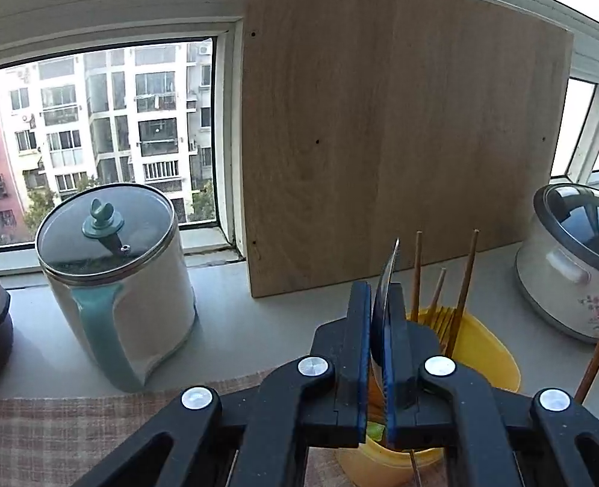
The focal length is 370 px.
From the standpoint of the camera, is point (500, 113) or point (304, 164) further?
point (500, 113)

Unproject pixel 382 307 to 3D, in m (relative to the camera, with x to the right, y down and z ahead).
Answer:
(0.024, 0.019, 0.107)

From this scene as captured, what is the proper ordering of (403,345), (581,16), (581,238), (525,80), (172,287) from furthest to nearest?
(581,16), (525,80), (581,238), (172,287), (403,345)

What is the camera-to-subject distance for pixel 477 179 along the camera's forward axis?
20.27 inches

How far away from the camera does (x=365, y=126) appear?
0.425 meters

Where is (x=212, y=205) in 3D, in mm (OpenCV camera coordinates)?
(-138, -56, 569)

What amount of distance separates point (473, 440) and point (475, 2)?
517 mm

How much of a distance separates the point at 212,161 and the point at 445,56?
0.351 metres

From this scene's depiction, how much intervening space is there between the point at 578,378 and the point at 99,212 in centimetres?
60.4

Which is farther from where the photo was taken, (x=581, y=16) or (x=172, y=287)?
(x=581, y=16)

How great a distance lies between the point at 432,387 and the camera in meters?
0.074

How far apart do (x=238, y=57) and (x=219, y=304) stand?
12.12 inches

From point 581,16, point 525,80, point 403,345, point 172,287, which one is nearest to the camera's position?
point 403,345

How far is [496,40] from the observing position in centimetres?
40.9

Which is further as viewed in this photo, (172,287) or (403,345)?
(172,287)

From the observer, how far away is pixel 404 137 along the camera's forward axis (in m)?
0.447

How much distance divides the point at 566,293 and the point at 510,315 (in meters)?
0.098

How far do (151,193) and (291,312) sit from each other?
230mm

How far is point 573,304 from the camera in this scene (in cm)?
38.8

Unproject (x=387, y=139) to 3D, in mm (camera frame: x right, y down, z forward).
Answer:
(109, -131, 442)

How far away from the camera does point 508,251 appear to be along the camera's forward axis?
0.597m

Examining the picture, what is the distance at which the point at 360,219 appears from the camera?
0.488 metres

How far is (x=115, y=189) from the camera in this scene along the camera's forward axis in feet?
1.359
